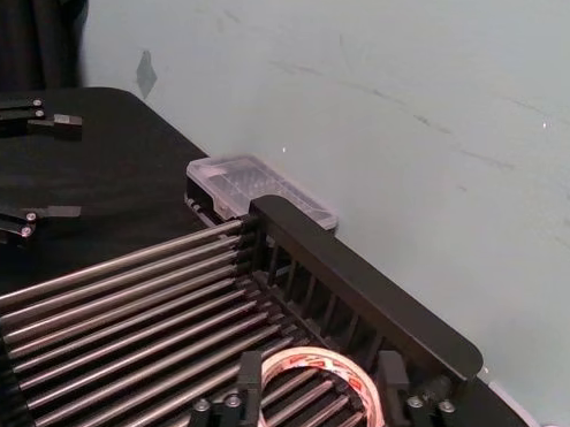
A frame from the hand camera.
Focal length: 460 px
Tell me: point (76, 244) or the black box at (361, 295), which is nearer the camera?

black box at (361, 295)

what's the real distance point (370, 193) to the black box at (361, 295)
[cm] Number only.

14.1

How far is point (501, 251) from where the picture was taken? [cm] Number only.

32.8

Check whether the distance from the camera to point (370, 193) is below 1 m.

Yes

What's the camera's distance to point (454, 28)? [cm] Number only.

32.0

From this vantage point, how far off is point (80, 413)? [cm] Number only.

28.9

